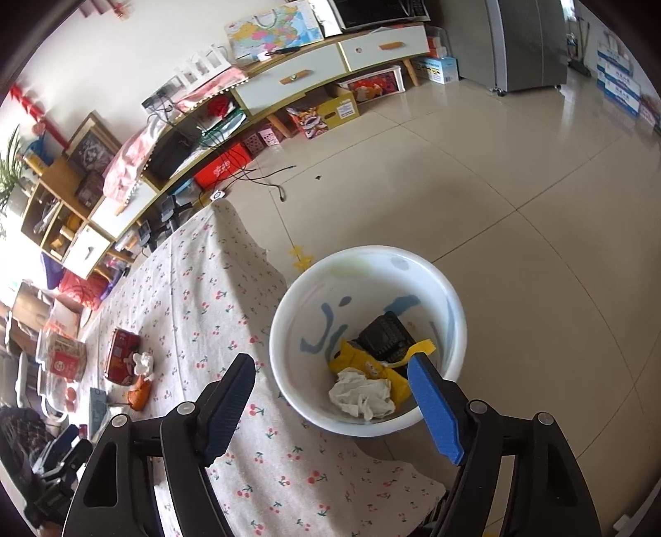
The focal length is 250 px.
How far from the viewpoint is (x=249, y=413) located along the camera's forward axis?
0.219 metres

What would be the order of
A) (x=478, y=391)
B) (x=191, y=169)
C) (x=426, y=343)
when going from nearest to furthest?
(x=426, y=343) < (x=478, y=391) < (x=191, y=169)

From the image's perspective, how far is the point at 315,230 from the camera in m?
0.725

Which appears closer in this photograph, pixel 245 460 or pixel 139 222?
pixel 245 460

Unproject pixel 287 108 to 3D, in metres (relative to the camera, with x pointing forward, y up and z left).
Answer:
(0.916, 0.820, 0.202)

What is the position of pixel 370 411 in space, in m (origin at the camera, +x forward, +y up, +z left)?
(0.245, -0.127, -0.040)

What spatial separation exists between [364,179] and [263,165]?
528 mm

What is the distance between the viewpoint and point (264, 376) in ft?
0.762

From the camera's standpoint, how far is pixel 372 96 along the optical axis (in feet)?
3.238

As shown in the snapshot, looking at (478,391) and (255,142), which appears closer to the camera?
(478,391)

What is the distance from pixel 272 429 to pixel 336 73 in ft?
4.096

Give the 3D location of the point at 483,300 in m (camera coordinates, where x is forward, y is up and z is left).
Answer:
(0.487, -0.020, -0.329)

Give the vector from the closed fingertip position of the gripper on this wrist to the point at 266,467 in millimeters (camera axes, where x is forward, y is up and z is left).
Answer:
(60, -127, 62)

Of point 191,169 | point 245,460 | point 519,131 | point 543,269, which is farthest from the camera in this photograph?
point 191,169

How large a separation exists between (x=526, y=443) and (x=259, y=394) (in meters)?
0.223

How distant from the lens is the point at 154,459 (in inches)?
8.75

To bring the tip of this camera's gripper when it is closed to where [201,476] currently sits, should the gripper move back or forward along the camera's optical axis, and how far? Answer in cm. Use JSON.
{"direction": "back", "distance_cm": 8.5}

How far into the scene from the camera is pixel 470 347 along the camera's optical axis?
45.8cm

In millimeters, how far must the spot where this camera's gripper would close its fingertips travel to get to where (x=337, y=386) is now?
161

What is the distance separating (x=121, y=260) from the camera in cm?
109.7

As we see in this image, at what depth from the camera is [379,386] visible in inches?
11.00

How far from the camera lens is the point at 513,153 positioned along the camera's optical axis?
620 millimetres

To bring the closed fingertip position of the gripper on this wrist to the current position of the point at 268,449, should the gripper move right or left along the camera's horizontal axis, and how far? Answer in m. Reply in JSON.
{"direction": "left", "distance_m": 0.060}

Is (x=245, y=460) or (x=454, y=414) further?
(x=245, y=460)

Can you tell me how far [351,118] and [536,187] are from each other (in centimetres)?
81.8

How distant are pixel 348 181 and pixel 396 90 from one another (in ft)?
2.492

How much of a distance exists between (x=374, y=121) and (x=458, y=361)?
1.075m
